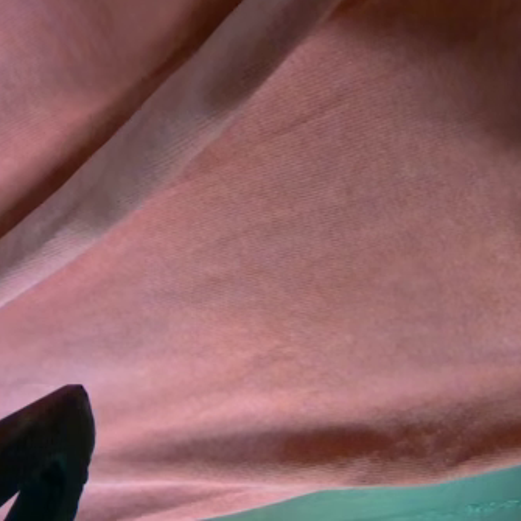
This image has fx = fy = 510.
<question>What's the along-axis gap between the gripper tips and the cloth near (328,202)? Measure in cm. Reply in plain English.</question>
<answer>The forward distance from the fingertips along the approach axis to the cloth near (328,202) is 5.0 cm.</answer>
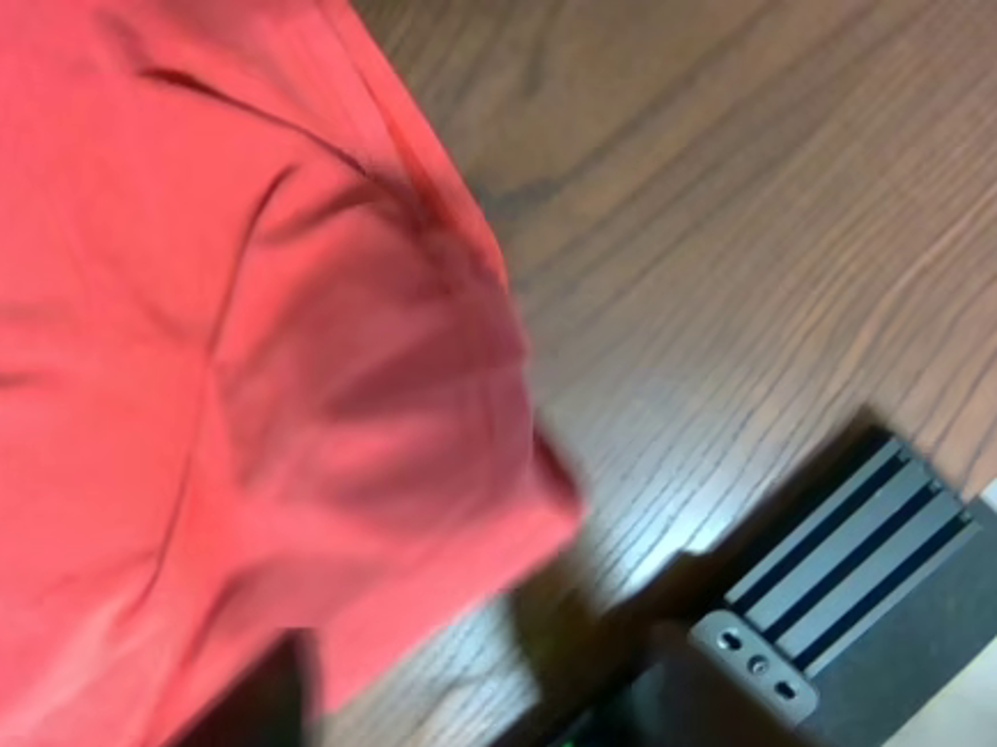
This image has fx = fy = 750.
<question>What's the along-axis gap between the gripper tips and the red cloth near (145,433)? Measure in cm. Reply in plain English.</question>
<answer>The forward distance from the fingertips along the approach axis to the red cloth near (145,433) is 23.4 cm.</answer>
